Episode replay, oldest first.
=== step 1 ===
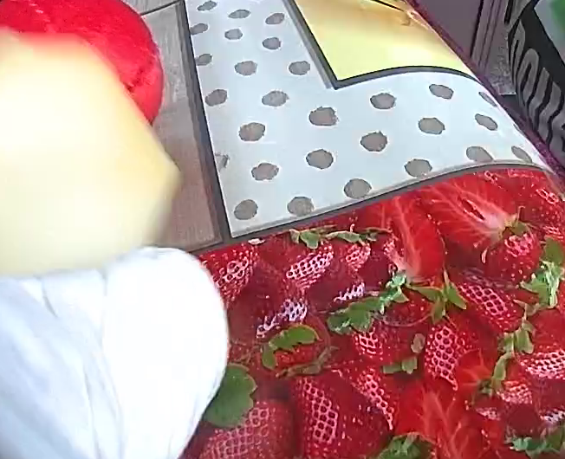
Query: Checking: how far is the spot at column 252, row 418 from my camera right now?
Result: It's 11.3 centimetres away.
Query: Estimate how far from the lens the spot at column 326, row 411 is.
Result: 11.2 centimetres or so.
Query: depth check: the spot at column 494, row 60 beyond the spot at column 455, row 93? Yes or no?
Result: yes
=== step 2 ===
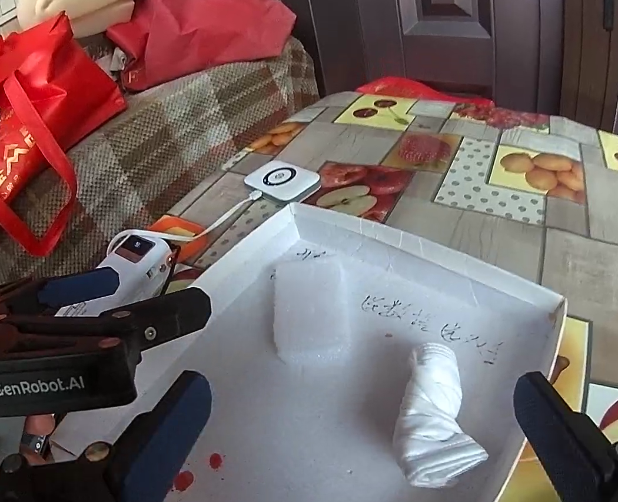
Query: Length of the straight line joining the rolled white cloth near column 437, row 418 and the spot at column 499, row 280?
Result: It comes to 11.1 centimetres.
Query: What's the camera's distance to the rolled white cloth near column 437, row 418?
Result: It's 16.9 centimetres away.
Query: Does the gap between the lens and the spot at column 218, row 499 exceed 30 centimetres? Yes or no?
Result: no
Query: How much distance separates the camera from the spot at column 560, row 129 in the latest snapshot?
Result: 42.5 centimetres.
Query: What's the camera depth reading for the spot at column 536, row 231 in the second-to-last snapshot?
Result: Its depth is about 14.0 centimetres.
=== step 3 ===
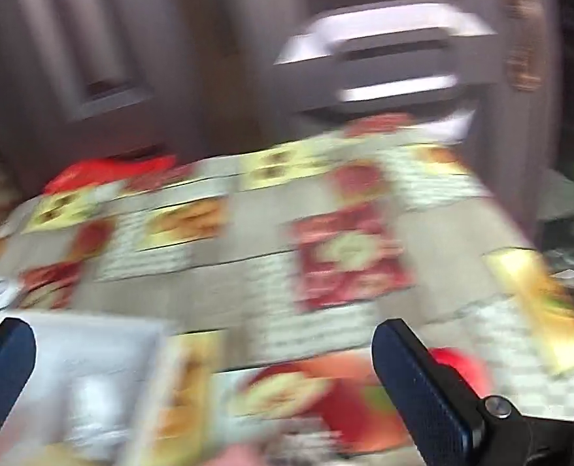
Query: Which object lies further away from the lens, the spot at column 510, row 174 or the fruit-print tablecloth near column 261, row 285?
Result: The spot at column 510, row 174 is further.
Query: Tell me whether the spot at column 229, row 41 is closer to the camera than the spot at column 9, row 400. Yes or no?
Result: no
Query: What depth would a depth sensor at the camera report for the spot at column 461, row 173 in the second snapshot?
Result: Looks like 39.0 centimetres.
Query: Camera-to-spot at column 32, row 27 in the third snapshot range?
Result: 74.2 centimetres.
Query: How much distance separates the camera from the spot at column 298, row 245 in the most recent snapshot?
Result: About 49.3 centimetres.
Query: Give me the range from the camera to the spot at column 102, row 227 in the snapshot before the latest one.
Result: About 49.4 centimetres.
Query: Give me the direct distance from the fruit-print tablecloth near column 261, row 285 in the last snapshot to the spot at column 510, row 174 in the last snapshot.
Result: That's roughly 91.3 centimetres.
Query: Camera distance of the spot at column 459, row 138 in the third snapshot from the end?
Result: Roughly 16.6 centimetres.
